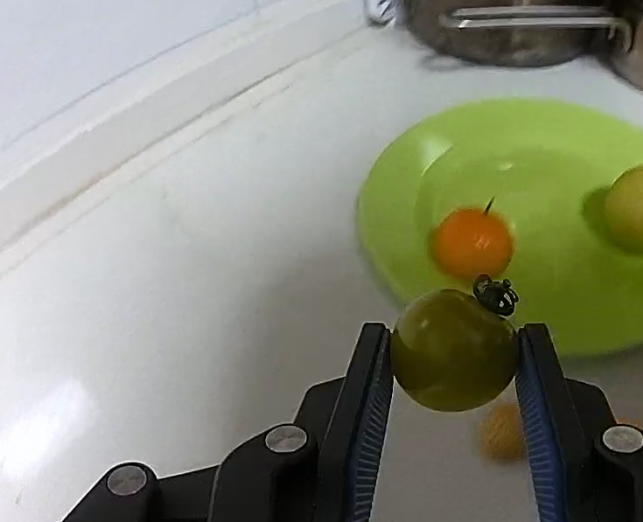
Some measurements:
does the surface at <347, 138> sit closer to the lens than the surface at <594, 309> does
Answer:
No.
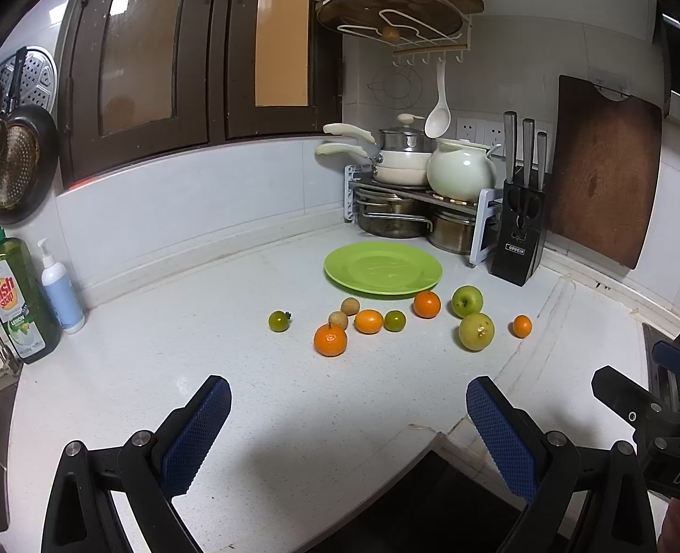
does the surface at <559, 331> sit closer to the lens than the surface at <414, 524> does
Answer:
No.
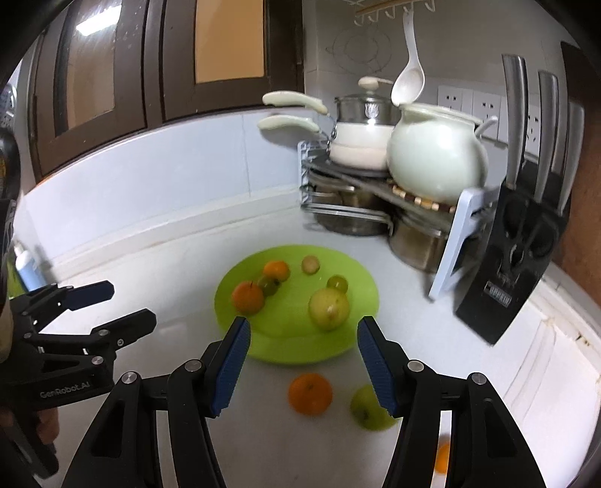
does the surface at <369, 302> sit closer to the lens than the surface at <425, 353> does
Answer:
No.
